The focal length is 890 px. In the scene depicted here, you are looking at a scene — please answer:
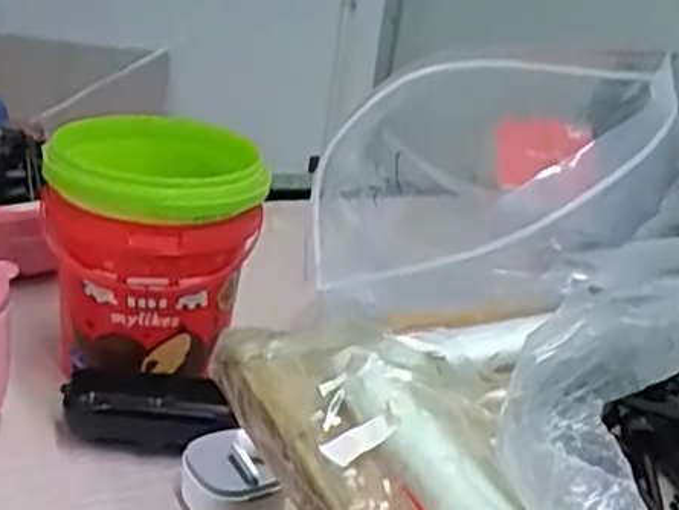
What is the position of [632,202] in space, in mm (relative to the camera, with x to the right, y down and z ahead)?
(148, -27, 458)

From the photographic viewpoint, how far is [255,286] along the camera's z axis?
949 mm

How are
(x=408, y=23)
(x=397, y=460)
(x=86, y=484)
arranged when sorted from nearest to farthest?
(x=397, y=460) < (x=86, y=484) < (x=408, y=23)

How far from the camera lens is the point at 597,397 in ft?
0.98

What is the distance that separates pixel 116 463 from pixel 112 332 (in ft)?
0.26

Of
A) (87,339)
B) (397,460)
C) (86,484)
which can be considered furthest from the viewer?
(87,339)

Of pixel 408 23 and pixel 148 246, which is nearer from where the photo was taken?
pixel 148 246

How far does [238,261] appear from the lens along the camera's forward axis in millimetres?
550

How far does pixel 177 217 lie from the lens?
0.51 m

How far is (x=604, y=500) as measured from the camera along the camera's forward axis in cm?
26.8

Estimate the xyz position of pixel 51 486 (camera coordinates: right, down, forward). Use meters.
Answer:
(-0.158, 0.126, 0.482)

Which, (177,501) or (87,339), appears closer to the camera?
(177,501)

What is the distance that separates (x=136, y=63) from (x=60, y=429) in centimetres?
83.5

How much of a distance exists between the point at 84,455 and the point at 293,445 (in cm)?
24.3

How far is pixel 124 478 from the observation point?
500 mm

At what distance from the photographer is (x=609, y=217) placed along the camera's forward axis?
0.45 metres

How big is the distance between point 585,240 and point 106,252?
266 mm

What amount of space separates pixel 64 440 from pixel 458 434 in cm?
29.9

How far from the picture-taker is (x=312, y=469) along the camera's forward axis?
302 millimetres

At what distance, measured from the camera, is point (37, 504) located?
46.4 cm

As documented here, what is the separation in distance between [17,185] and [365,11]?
1.27 metres

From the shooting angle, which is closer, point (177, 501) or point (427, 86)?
point (177, 501)

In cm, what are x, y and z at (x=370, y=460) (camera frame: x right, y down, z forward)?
(1.0, 6.8, 29.4)
